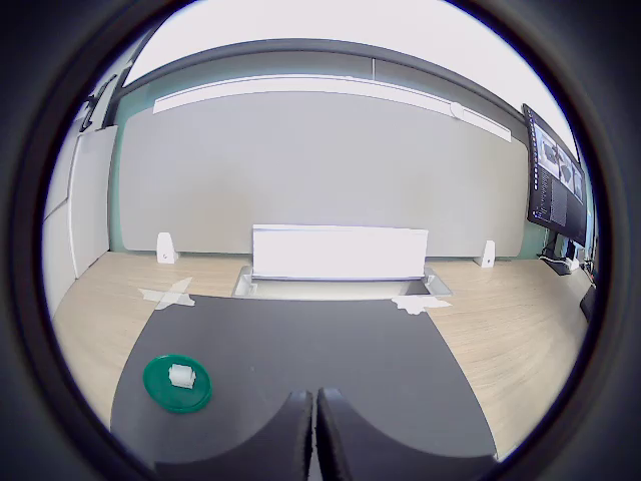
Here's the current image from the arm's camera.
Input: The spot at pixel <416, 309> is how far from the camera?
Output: Measured from the camera, the spot at pixel <416, 309> is 37.7 cm away.
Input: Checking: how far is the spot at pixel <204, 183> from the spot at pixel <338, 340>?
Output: distance from the spot at pixel <204, 183> to the spot at pixel <338, 340> is roughly 34.3 cm
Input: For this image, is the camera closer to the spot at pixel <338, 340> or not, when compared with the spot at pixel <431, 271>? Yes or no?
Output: yes
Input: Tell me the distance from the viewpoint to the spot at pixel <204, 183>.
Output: From the lens, the spot at pixel <204, 183> is about 44.9 cm away.
